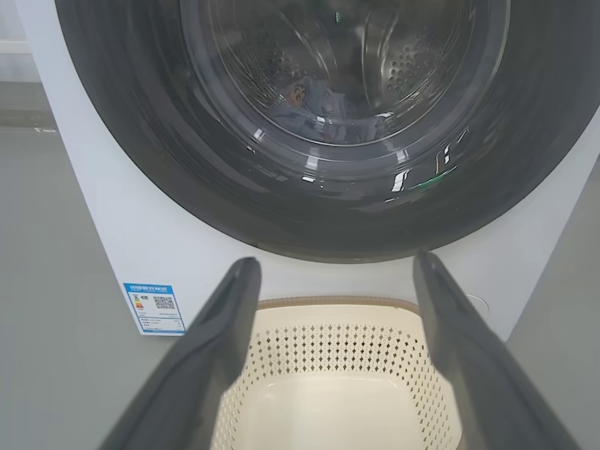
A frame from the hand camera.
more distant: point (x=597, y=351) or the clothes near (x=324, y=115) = Point (x=597, y=351).
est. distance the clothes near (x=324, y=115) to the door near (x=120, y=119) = 0.199 meters.
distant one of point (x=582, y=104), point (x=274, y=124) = Point (x=274, y=124).
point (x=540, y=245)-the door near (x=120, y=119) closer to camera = The door near (x=120, y=119).
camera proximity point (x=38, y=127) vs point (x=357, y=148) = Point (x=357, y=148).
